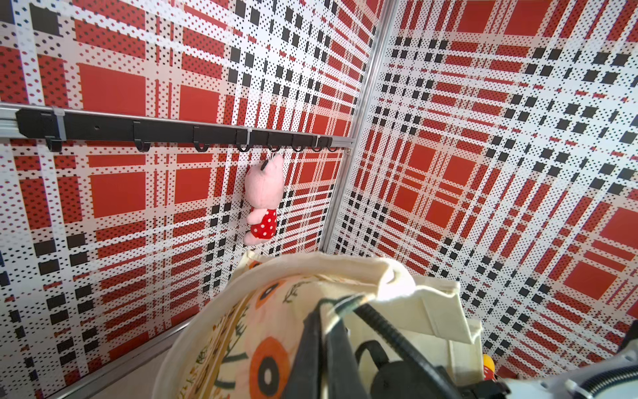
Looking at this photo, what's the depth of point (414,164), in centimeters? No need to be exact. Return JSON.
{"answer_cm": 77}
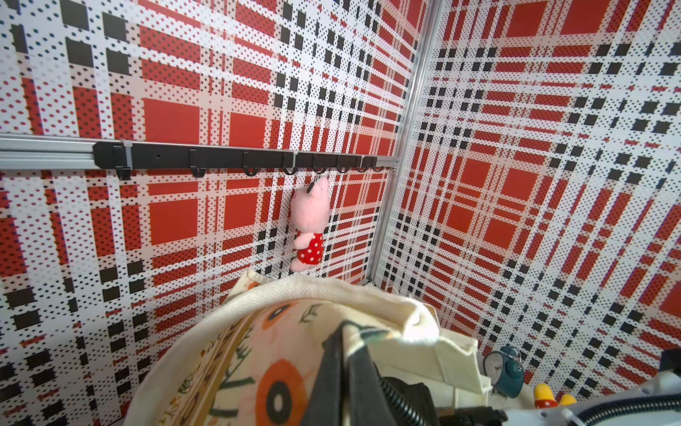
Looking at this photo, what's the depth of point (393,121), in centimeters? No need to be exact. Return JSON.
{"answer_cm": 80}
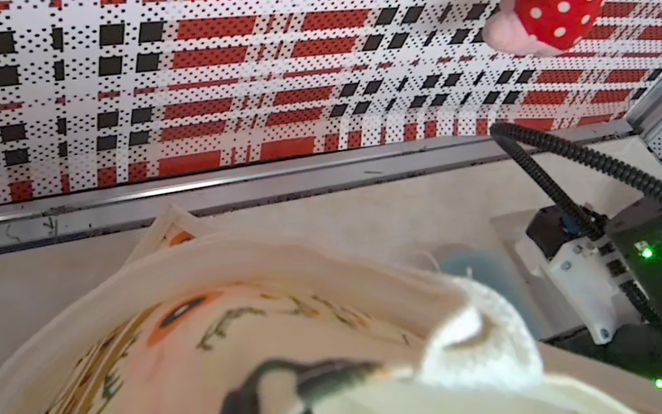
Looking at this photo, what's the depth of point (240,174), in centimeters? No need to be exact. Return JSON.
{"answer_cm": 60}
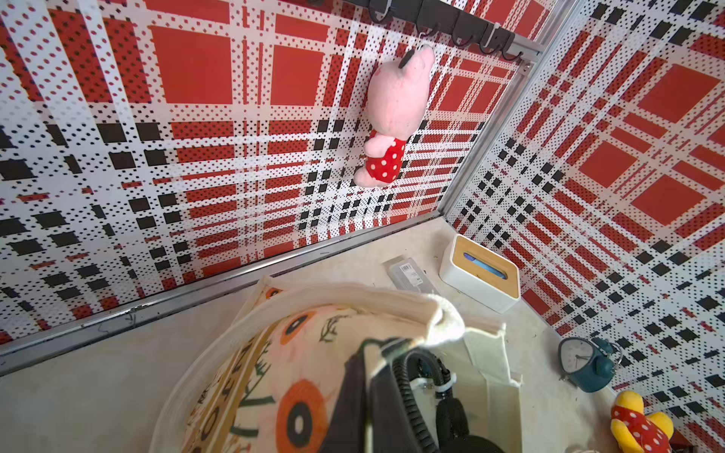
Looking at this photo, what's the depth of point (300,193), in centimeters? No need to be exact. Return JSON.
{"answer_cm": 50}
